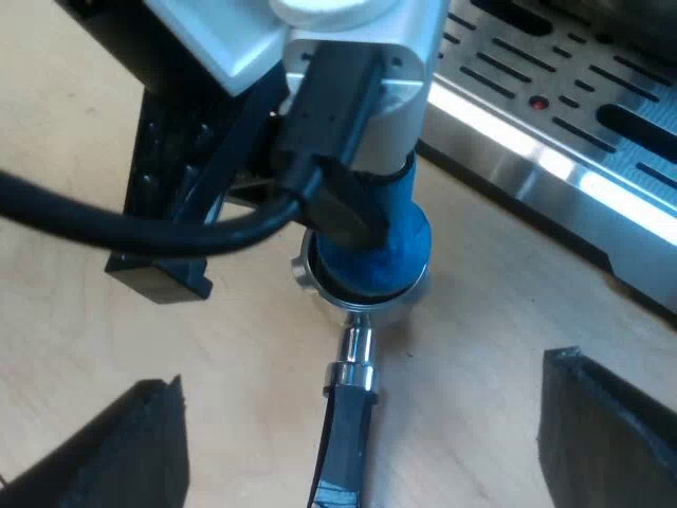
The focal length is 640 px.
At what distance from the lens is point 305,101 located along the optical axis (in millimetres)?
159

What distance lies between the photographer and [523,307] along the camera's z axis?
13.91 inches

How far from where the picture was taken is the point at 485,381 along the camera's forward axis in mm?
332

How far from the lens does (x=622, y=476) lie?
8.6 cm

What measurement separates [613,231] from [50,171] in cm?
33.4

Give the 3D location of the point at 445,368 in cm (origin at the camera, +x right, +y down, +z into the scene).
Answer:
(5.1, 5.4, 33.6)

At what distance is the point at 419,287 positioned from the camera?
0.290m

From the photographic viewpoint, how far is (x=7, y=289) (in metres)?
0.366

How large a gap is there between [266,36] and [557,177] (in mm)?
208

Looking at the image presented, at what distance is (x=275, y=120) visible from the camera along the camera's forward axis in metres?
0.192

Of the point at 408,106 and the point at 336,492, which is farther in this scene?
the point at 336,492

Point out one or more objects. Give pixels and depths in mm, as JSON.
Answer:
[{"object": "metal holder", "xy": [315, 283], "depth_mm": 291}]

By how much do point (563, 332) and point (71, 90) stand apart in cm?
35.7

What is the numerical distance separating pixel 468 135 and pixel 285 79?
19.5 centimetres

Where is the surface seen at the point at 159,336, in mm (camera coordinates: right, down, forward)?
(-102, 38, 349)

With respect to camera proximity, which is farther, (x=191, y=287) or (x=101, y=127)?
(x=101, y=127)

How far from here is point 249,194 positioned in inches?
8.57
